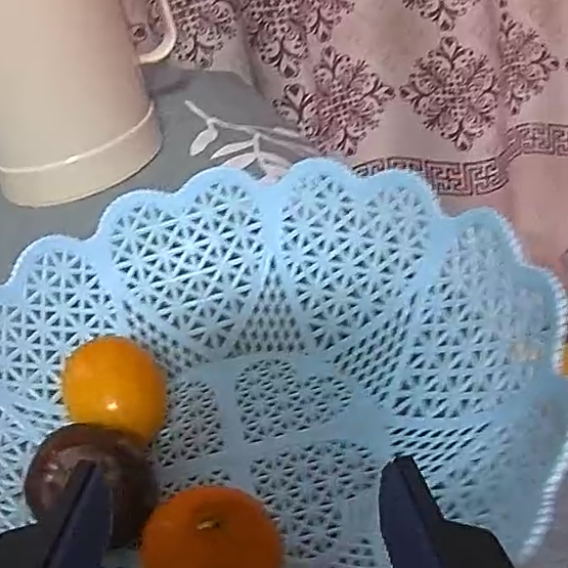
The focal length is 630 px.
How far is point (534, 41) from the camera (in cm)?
73.2
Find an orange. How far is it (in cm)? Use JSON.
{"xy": [213, 553], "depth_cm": 15.4}
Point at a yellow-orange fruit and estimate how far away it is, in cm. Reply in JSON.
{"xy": [114, 386], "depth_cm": 21.1}
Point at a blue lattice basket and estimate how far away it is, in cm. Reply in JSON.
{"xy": [354, 261], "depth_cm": 24.4}
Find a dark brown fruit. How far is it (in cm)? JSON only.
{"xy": [123, 460], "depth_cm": 19.0}
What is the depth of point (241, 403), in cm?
23.4
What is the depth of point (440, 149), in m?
0.77
